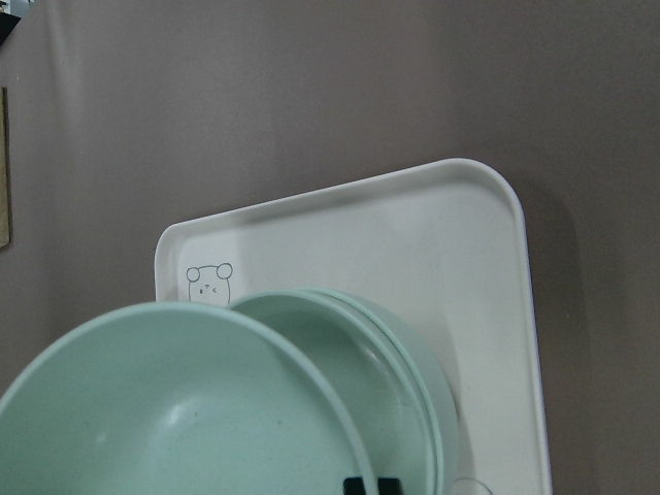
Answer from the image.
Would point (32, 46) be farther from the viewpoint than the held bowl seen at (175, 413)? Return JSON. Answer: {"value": true}
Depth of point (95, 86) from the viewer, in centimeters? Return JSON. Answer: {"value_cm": 51}
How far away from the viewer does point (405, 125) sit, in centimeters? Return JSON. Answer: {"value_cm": 26}
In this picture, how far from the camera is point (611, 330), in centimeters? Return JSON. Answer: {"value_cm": 20}
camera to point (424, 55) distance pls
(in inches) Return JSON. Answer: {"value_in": 10}
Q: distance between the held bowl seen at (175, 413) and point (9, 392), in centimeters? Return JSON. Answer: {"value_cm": 6}
